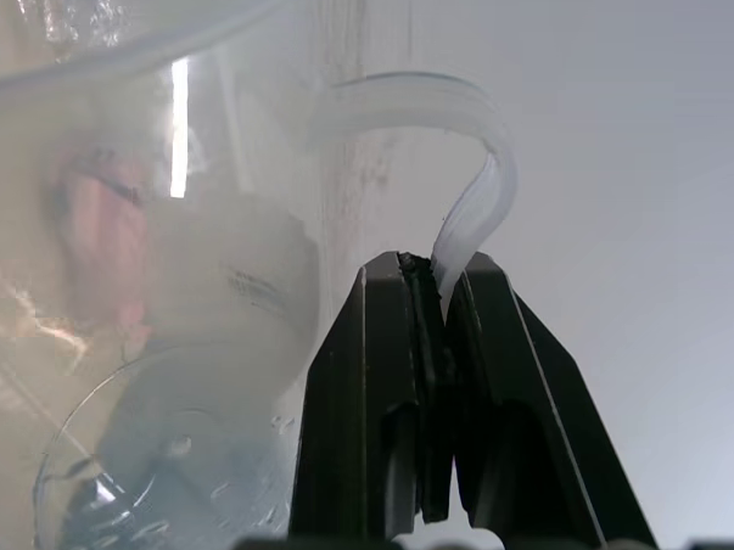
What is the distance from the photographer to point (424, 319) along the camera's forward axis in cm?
6.9

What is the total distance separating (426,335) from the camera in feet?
0.22

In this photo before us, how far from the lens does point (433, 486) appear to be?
0.225ft

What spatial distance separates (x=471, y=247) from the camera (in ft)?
0.25

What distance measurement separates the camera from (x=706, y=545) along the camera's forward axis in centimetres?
6.0

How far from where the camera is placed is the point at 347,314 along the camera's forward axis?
2.71 inches

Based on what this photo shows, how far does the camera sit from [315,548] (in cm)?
5.5

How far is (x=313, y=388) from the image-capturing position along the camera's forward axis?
0.207ft

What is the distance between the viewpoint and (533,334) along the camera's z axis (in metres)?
0.07
